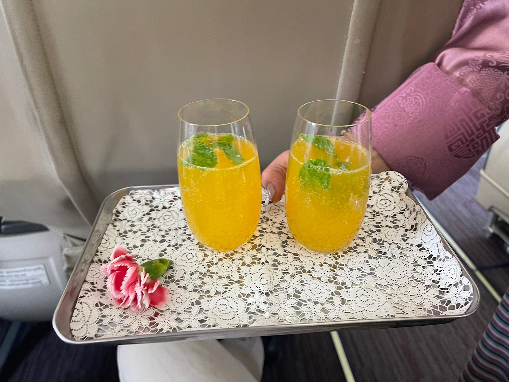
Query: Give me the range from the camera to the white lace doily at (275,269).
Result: About 0.386m from the camera.
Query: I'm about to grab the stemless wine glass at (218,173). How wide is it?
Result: Somewhere near 0.062m.
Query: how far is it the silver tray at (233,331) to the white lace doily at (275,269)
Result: Estimated: 0.066m.
